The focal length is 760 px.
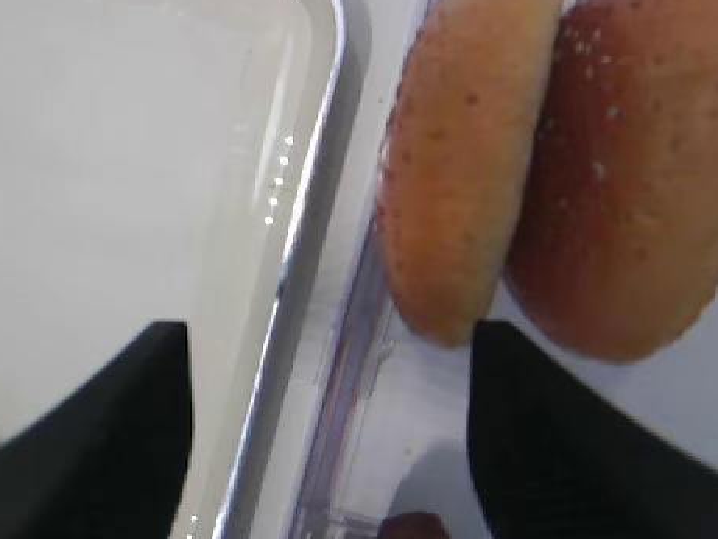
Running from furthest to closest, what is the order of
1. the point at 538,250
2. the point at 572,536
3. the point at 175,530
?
the point at 175,530, the point at 538,250, the point at 572,536

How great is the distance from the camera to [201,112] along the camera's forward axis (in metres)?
0.235

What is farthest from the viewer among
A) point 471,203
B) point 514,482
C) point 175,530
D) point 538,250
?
point 175,530

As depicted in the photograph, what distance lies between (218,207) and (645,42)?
0.449 feet

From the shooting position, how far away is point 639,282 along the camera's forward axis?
6.20 inches

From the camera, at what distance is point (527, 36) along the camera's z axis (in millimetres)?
145

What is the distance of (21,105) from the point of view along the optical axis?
23.6cm

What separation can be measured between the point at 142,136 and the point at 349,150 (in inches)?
2.59

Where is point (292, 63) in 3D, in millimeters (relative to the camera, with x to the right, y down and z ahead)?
(-21, -64, 233)

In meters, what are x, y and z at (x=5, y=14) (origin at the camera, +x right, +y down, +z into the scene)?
(-0.111, -0.080, 0.232)

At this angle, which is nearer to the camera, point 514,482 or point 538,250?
point 514,482

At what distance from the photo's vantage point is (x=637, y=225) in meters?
0.153

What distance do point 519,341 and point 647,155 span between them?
0.061m

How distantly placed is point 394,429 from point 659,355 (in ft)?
0.282

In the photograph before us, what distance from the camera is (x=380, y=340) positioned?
0.247 metres

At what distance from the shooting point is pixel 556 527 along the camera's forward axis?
87mm

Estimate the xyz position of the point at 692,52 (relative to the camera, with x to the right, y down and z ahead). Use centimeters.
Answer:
(6.5, -4.2, 14.9)

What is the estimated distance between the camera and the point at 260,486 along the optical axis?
0.255m

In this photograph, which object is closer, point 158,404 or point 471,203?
point 158,404

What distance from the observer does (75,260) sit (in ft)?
0.799

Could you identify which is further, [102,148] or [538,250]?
[102,148]

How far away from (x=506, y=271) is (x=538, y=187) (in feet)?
0.085

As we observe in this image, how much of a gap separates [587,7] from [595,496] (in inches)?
5.13
